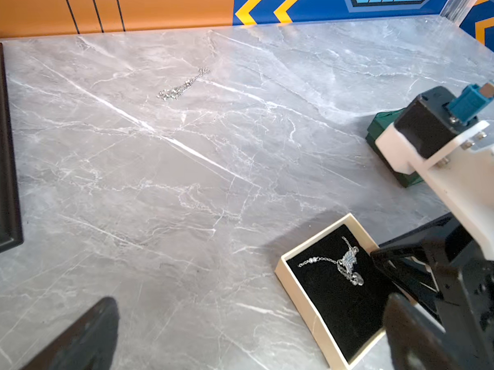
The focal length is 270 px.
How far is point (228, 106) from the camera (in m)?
0.38
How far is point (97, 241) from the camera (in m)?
0.25
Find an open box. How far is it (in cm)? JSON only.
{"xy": [309, 317], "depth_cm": 22.2}
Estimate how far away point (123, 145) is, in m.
0.32
